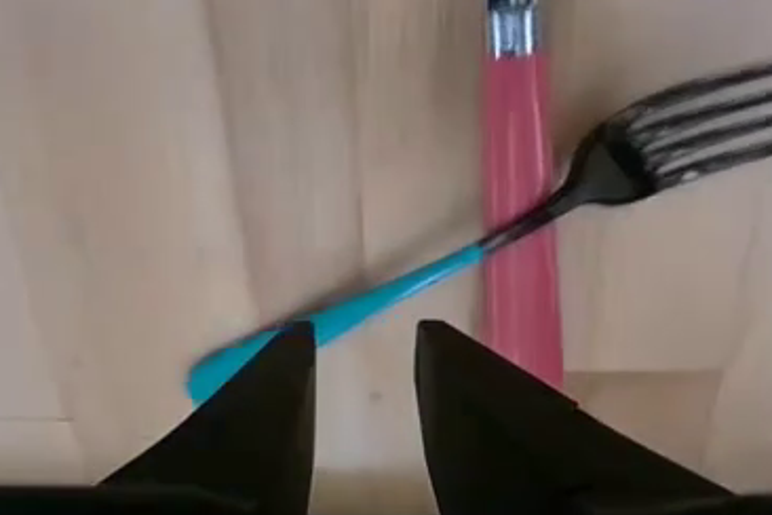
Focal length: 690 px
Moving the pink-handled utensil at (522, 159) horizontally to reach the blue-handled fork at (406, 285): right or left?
Left
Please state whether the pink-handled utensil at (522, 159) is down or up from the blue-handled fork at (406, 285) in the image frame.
Up
